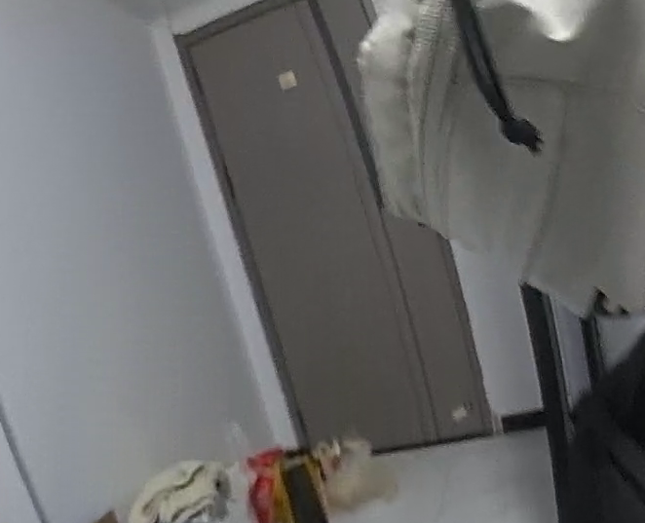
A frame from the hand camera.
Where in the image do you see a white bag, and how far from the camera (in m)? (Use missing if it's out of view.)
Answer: <585, 79>, 0.22 metres
